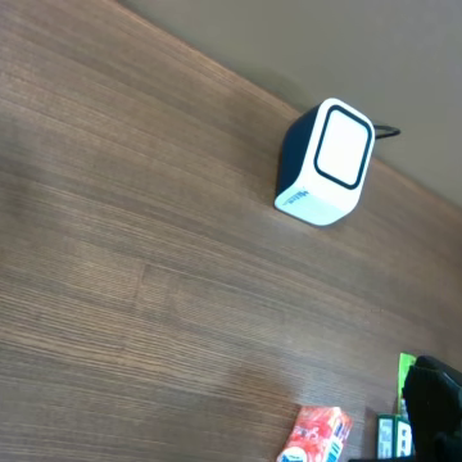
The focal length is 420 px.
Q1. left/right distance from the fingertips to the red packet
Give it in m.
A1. Right: 0.114 m

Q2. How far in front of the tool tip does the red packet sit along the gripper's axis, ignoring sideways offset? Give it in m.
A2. 0.202 m

